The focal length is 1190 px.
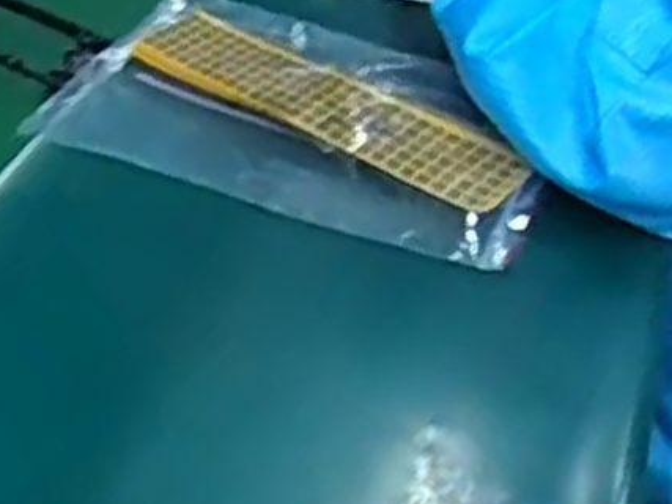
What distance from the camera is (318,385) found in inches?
23.39

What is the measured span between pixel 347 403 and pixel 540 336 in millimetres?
100

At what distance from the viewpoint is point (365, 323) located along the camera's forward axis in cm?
60.1

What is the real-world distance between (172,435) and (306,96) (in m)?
0.225

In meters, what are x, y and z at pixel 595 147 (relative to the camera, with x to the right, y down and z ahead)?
(0.130, -0.053, 0.610)

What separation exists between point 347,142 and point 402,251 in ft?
0.282

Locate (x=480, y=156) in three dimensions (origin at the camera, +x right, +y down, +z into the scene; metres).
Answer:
(0.079, -0.052, 0.660)

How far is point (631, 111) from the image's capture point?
23.57 inches

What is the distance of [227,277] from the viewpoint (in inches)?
24.30

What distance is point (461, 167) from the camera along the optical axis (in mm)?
656

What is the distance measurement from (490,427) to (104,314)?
7.90 inches

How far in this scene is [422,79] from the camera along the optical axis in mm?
737

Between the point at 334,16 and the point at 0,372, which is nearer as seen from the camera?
the point at 0,372

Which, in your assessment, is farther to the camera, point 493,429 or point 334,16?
point 334,16

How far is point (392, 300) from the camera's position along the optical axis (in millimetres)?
604

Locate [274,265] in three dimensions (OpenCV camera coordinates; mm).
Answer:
(-32, 7, 620)

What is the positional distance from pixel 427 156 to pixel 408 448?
0.170m

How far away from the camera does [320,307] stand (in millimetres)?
608

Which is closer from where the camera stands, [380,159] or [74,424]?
[74,424]

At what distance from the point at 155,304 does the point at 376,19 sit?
13.02 inches

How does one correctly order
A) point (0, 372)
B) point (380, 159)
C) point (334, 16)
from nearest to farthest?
point (0, 372) < point (380, 159) < point (334, 16)

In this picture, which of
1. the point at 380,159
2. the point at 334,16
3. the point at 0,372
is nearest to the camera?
the point at 0,372

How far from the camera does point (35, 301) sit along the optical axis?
0.599 m
